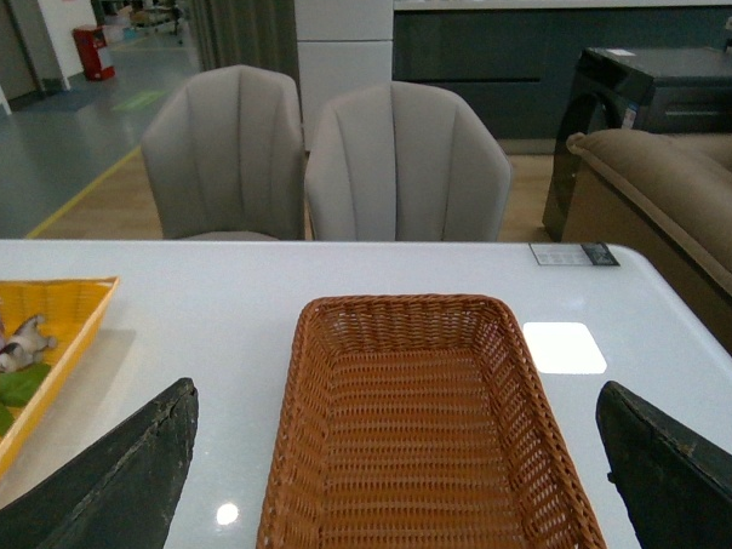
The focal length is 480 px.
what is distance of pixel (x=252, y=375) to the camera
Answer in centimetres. It's roughly 55.9 cm from the lens.
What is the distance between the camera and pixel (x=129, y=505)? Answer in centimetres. Pixel (x=129, y=505) sits about 7.3 cm away.
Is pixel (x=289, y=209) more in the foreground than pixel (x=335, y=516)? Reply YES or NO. NO.
